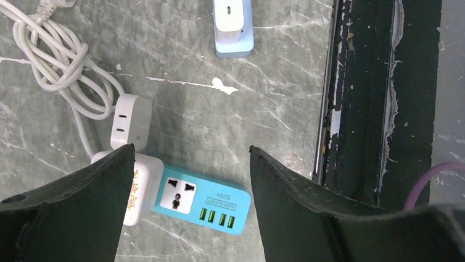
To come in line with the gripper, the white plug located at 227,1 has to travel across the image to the left.
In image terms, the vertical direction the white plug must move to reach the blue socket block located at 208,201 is down.
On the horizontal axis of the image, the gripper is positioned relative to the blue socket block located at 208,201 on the left.
